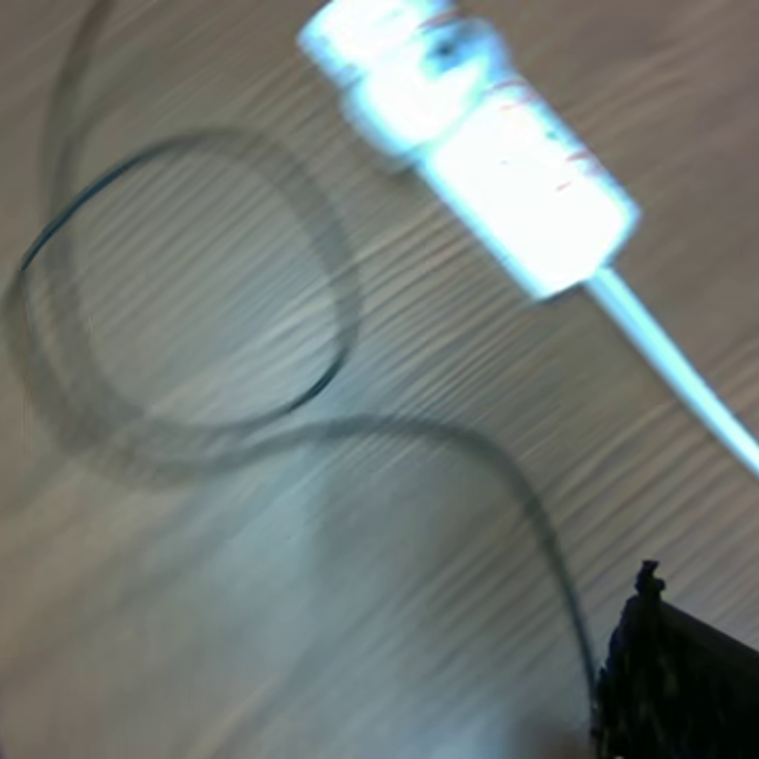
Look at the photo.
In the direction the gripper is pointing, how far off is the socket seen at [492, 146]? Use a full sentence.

Looking down the gripper's axis, the fingertips are behind the socket seen at [492, 146] by 311 mm.

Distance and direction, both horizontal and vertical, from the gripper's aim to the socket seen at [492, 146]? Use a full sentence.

Aligning the claw with the socket seen at [492, 146] in the gripper frame takes 108 mm right and 32 mm up.

